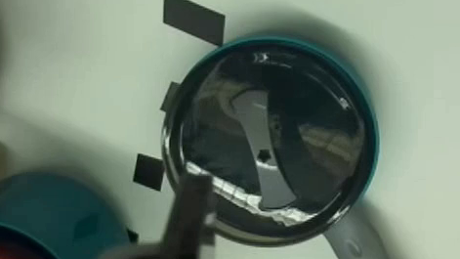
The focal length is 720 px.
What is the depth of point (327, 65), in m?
0.368
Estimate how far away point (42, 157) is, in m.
0.439
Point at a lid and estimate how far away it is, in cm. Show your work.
Position in the image: (268, 128)
Endpoints: (202, 61), (342, 214)
Apparent size = √((342 - 202)² + (214 - 61)²) = 207 px
Real size ≈ 11.2 cm
Depth = focal length × real size / apparent size = 720 × 11.2 / 207 = 39.0 cm
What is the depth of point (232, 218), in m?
0.392
